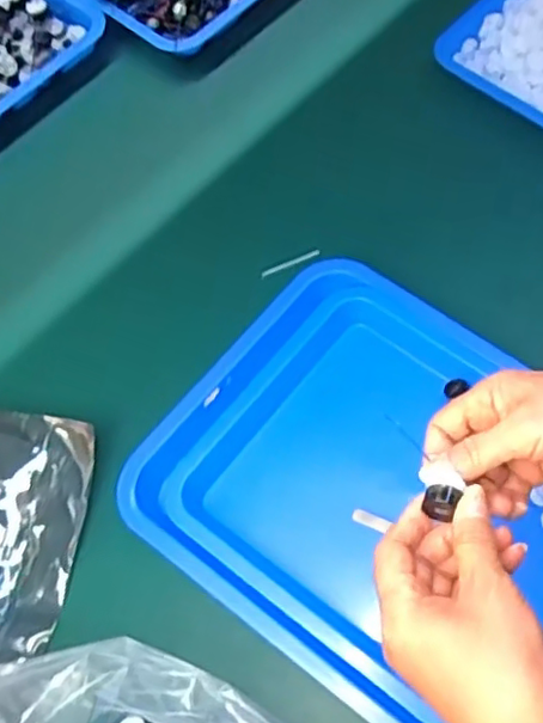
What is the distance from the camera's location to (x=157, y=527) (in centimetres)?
58.0

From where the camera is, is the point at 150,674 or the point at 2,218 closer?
the point at 150,674

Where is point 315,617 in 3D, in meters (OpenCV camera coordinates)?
(0.035, 0.193, 0.531)

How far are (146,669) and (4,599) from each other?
0.150 m

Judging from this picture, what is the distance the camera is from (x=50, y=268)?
0.875 m

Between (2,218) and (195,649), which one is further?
(2,218)

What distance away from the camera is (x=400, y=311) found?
633 millimetres

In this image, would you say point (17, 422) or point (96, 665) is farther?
point (17, 422)

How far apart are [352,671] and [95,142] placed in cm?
62.3

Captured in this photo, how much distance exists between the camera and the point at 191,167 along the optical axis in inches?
34.81

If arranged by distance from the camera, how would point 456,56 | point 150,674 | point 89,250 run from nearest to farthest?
point 150,674 → point 456,56 → point 89,250

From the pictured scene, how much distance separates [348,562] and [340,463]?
0.089 metres

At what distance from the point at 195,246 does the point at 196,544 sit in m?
0.354

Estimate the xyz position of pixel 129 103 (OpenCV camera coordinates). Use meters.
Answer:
(-0.147, -0.281, 0.841)

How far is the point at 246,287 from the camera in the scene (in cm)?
81.9

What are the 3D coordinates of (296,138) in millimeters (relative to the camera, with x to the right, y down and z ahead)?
(34, -254, 844)

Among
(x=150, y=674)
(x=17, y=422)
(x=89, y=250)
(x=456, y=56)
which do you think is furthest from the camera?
(x=89, y=250)

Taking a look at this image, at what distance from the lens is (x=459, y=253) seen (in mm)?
772

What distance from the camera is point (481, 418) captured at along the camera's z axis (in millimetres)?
381

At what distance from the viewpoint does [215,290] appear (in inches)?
31.73

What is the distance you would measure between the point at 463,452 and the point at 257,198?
0.532 m

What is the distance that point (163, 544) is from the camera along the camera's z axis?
577 mm

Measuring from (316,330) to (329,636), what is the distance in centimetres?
26.5
